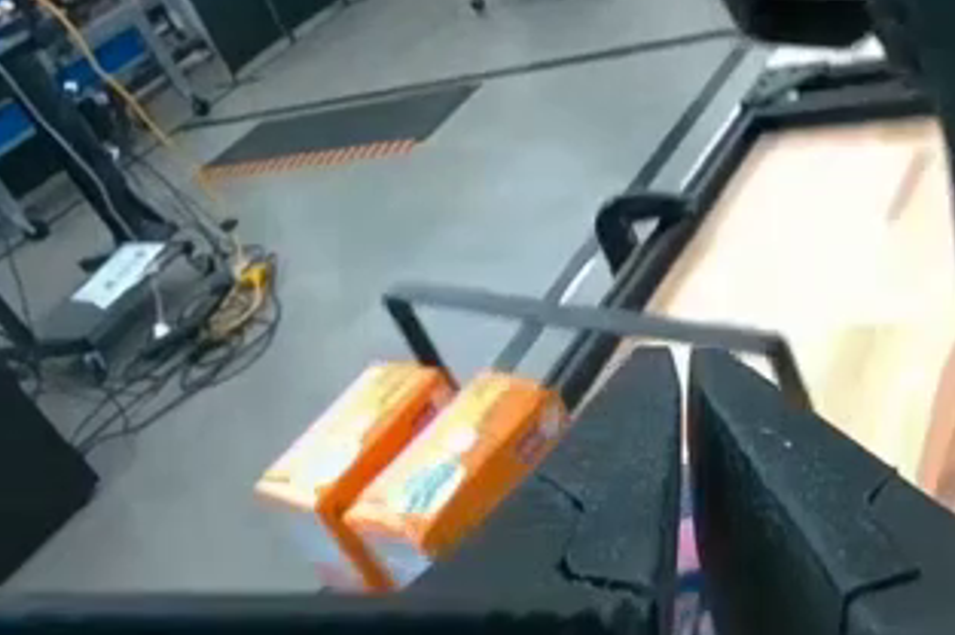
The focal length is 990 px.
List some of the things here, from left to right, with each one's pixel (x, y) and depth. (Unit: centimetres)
black floor mat: [373, 129]; 399.4 cm
orange box: [385, 410]; 38.0 cm
orange box: [495, 431]; 34.0 cm

